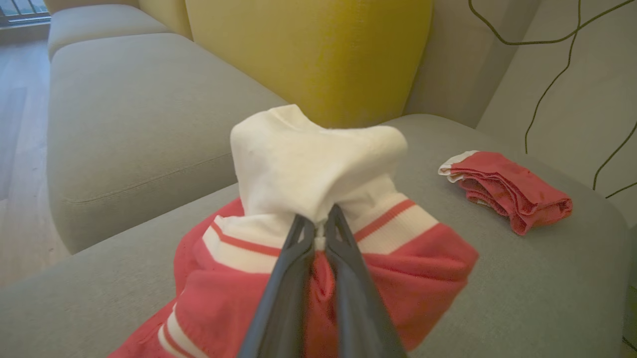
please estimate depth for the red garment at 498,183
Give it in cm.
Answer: Approximately 34.3 cm
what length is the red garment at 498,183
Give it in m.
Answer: Approximately 0.153 m
